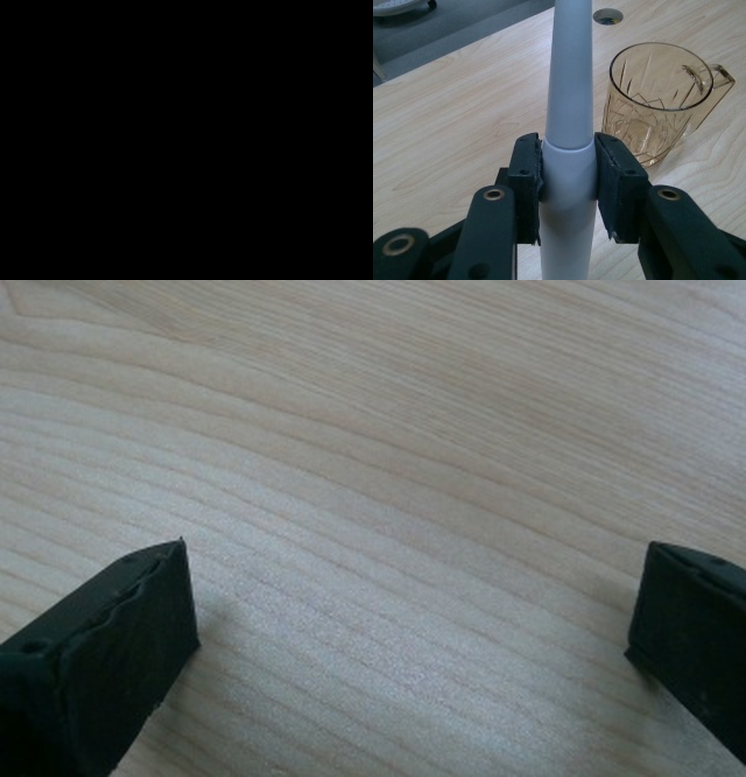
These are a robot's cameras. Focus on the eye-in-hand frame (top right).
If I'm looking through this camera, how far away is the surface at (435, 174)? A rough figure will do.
27 centimeters
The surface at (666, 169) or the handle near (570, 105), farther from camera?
The surface at (666, 169)
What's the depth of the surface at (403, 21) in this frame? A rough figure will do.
153 centimeters
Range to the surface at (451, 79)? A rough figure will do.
35 centimeters
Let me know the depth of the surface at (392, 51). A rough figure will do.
137 centimeters
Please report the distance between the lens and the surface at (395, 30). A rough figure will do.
148 centimeters
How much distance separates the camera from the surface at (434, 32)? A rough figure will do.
145 centimeters
